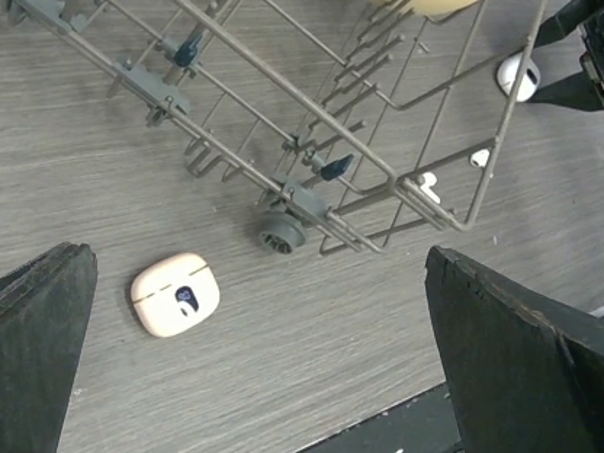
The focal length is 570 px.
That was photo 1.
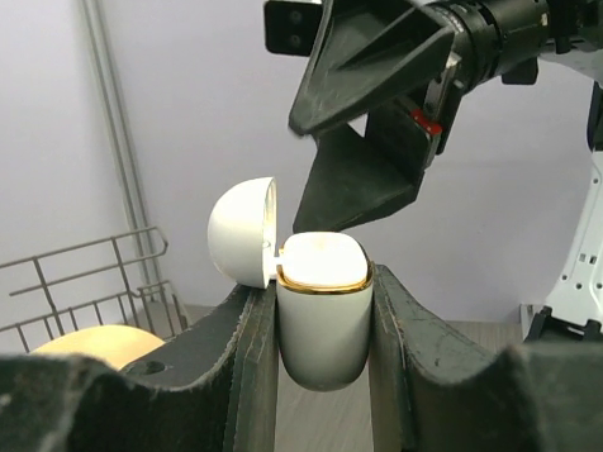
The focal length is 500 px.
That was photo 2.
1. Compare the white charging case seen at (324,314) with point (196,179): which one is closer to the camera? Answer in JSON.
{"answer": "white charging case seen at (324,314)"}
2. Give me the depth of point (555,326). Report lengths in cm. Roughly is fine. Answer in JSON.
{"answer_cm": 47}
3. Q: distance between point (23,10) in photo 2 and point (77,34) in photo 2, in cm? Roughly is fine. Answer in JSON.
{"answer_cm": 10}
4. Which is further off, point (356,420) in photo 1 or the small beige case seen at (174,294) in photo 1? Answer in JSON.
{"answer": "point (356,420) in photo 1"}
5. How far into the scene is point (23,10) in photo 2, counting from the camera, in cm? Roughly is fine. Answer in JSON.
{"answer_cm": 79}
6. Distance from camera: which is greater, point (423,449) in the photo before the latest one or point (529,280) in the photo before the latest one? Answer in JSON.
{"answer": "point (529,280) in the photo before the latest one"}
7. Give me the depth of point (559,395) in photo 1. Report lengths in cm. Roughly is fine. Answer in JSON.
{"answer_cm": 9}
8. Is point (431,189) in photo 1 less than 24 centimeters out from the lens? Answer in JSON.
{"answer": false}
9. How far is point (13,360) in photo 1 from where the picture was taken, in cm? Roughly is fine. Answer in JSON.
{"answer_cm": 10}
